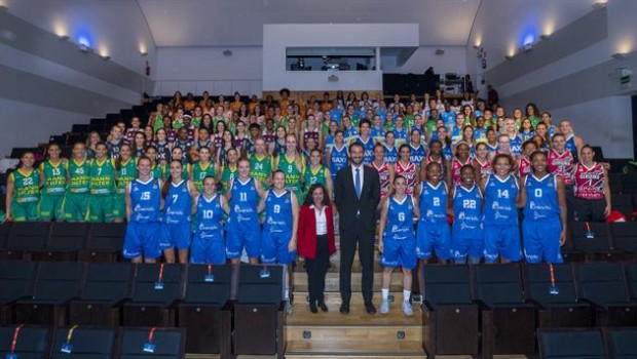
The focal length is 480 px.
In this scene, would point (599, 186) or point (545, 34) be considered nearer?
point (599, 186)

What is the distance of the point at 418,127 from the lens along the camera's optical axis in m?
8.96

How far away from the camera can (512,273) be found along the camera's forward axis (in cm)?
513

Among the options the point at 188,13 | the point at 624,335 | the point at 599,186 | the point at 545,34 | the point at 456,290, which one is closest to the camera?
the point at 624,335

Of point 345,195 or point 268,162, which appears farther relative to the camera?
point 268,162

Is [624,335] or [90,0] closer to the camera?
[624,335]

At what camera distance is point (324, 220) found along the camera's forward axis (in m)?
5.46

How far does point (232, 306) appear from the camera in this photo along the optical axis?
15.6ft

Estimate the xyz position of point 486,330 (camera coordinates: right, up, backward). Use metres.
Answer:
(1.62, -1.46, -4.61)

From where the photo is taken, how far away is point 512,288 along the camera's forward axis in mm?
5047

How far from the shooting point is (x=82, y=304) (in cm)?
475

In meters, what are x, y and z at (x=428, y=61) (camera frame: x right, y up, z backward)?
(4.42, 4.75, -19.19)

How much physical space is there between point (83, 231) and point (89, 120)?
8.84m

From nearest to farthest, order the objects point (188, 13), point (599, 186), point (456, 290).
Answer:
point (456, 290) < point (599, 186) < point (188, 13)

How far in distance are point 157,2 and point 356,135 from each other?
11859 millimetres

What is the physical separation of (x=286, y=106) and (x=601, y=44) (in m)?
7.32

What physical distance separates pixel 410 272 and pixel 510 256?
46.8 inches

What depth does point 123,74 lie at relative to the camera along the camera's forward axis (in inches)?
637

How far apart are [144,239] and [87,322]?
1.24 meters

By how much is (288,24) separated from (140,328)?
13998 millimetres

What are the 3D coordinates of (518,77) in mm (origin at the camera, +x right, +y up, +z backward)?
(6363, 3255, -15266)

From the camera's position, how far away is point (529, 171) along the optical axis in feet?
21.3

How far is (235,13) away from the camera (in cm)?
1742
